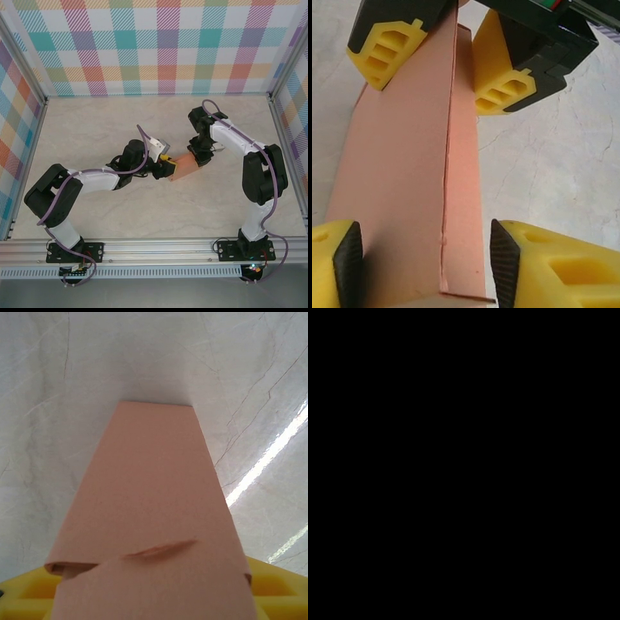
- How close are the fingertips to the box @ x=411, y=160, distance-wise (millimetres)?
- 23 mm
